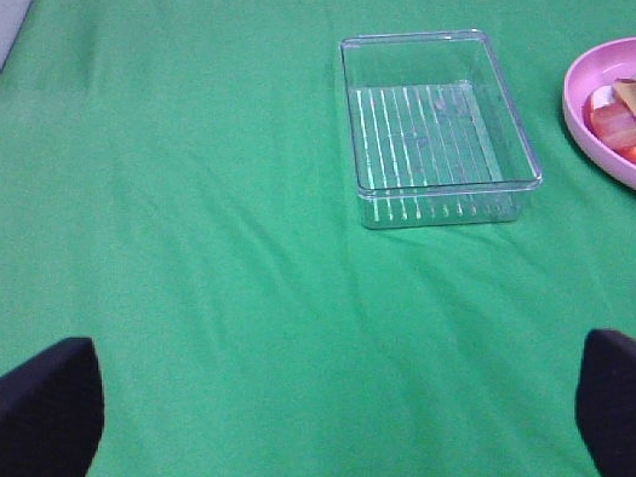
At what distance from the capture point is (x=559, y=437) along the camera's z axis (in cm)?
35.7

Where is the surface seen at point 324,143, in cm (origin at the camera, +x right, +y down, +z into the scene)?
(0.5, -8.3, 51.7)

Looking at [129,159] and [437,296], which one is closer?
[437,296]

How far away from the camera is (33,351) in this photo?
1.326 feet

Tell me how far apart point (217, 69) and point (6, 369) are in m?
0.33

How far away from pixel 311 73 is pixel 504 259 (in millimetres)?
268

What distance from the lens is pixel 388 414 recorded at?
1.212ft

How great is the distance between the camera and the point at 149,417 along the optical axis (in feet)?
1.23

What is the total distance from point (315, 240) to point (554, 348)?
18.2 cm

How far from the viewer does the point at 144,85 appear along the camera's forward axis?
573 millimetres

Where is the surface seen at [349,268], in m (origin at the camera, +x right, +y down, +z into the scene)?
(0.023, 0.022, 0.436)

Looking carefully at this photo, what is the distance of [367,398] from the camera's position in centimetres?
37.6

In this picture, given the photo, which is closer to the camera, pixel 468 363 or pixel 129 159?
pixel 468 363

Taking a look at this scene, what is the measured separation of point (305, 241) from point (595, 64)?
32.6 cm

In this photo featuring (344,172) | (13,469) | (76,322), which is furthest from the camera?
(344,172)

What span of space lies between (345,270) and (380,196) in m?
0.06

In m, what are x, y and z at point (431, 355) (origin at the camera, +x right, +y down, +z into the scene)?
(0.075, 0.076, 0.392)

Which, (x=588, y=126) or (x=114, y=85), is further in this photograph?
(x=114, y=85)

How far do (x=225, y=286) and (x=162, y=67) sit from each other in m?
0.27

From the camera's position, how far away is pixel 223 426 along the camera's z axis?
0.37 m

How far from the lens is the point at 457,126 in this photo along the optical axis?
1.719ft

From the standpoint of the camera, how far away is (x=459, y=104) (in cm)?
54.2

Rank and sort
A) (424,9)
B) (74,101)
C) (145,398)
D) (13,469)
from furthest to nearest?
(424,9) → (74,101) → (145,398) → (13,469)
